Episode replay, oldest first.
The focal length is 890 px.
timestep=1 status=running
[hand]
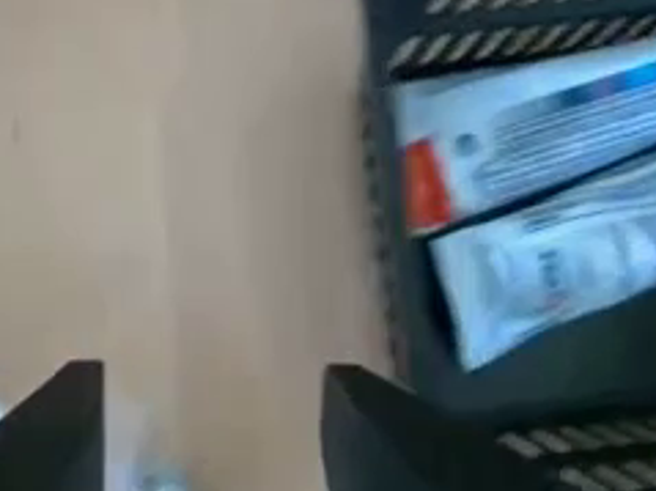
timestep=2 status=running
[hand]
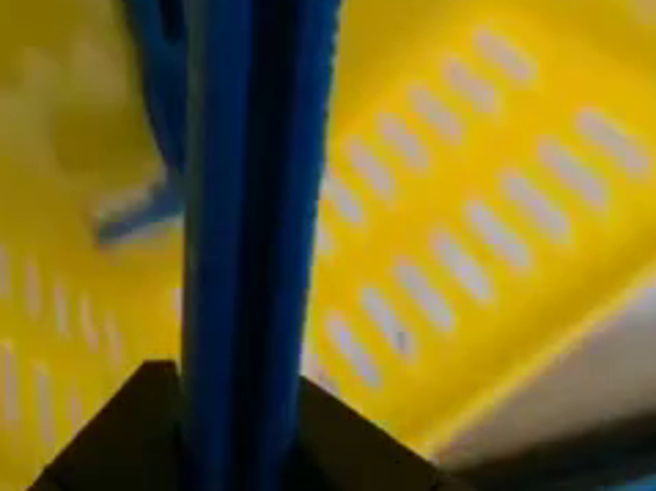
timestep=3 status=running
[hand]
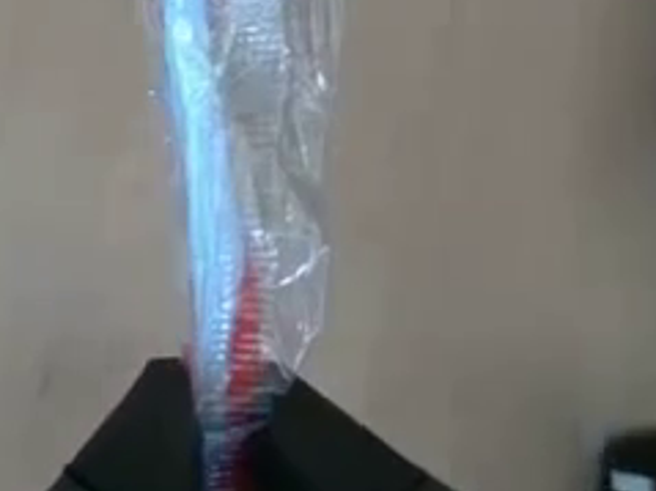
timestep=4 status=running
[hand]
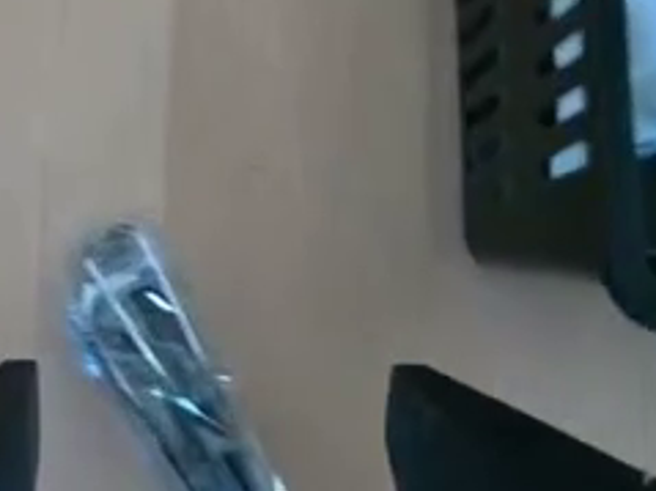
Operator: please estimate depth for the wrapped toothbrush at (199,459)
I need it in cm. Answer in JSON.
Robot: {"result_cm": 12.1}
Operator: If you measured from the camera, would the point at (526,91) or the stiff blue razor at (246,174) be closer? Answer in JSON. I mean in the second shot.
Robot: {"result": "stiff blue razor at (246,174)"}
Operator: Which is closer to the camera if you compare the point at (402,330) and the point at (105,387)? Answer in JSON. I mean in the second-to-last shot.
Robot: {"result": "point at (105,387)"}
